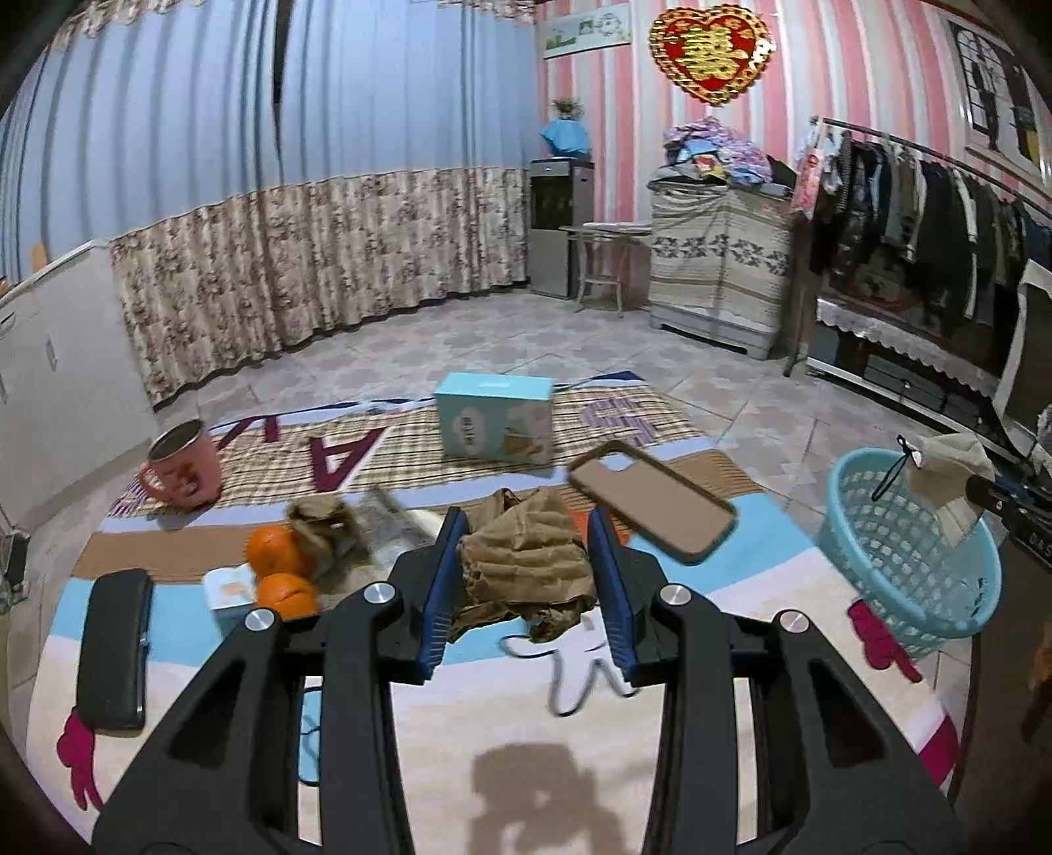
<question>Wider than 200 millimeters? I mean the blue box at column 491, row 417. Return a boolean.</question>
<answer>False</answer>
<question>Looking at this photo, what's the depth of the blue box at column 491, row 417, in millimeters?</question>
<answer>368 millimeters.</answer>
